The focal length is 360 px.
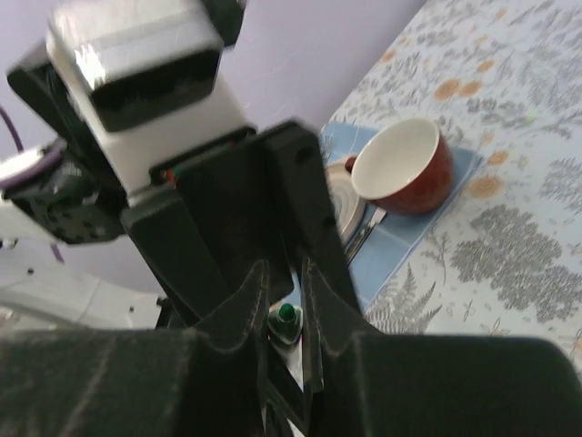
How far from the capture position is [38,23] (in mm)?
546

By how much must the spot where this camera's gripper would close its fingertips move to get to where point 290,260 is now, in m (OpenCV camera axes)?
(0.001, 0.000, 0.028)

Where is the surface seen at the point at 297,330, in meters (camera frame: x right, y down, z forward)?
(0.003, 0.043, 0.142)

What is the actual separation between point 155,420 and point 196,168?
11.6 cm

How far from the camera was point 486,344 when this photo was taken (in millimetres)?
34

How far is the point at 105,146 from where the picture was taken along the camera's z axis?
0.429 feet

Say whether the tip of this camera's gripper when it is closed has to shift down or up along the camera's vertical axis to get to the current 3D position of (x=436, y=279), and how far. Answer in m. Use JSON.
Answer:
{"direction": "down", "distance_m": 0.040}

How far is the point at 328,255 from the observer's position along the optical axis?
0.156 meters

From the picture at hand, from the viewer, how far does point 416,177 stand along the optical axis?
0.358 meters

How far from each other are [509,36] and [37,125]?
74.1cm

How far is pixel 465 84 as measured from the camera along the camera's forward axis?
19.66 inches

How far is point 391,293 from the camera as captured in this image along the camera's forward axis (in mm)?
406

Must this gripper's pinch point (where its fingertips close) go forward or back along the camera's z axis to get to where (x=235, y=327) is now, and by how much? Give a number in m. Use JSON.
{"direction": "back", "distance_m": 0.069}

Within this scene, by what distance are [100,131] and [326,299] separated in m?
0.101

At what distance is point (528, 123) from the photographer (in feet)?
1.285

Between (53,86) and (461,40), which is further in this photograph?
(461,40)

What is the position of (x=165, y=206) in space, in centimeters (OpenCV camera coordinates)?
(-4.4, -0.6, 12.4)

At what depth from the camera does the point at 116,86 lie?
98mm

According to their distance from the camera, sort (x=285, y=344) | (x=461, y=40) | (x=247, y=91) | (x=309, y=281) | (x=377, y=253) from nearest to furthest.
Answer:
1. (x=309, y=281)
2. (x=285, y=344)
3. (x=377, y=253)
4. (x=461, y=40)
5. (x=247, y=91)

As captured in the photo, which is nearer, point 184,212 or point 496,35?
point 184,212

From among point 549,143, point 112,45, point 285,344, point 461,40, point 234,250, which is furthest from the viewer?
point 461,40

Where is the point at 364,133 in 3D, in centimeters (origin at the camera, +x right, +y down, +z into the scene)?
(12.3, -15.0, 60.3)

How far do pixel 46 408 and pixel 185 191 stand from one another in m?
0.114

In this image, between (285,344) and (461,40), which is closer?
(285,344)

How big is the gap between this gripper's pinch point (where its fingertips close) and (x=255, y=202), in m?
0.032

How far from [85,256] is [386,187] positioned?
0.630 m

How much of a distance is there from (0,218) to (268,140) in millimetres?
235
